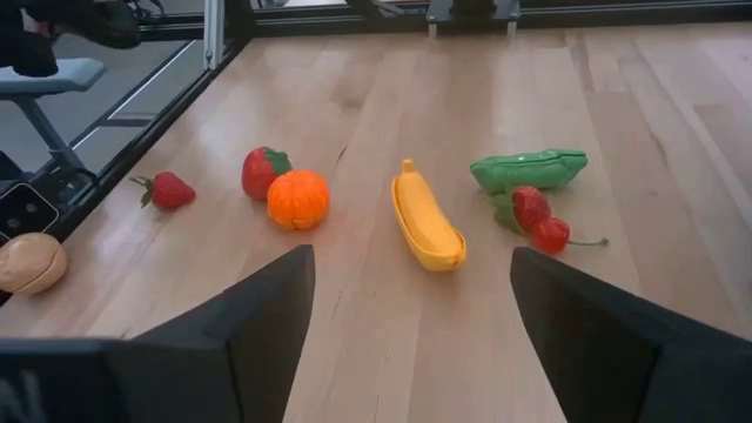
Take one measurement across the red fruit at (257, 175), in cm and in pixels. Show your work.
Physical size ~ 4.5 cm
Edge pixels: (244, 190), (278, 152)
Apparent size = sqrt((278 - 244)**2 + (190 - 152)**2) = 51 px
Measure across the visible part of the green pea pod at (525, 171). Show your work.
Physical size ~ 9.1 cm
Edge pixels: (475, 178), (585, 164)
Apparent size = sqrt((585 - 475)**2 + (178 - 164)**2) = 111 px
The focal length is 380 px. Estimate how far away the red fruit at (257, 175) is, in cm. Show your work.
Distance from the camera = focal length * physical size / apparent size = 380 * 4.5 / 51 = 33.5 cm
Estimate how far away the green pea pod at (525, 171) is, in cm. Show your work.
Distance from the camera = focal length * physical size / apparent size = 380 * 9.1 / 111 = 31.2 cm
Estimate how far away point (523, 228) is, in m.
0.286
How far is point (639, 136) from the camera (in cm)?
35.7
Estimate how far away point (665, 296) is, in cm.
24.7
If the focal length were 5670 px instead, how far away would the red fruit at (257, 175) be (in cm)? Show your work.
Distance from the camera = focal length * physical size / apparent size = 5670 * 4.5 / 51 = 500.3 cm
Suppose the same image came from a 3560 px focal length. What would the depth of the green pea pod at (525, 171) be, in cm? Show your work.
Distance from the camera = focal length * physical size / apparent size = 3560 * 9.1 / 111 = 291.9 cm
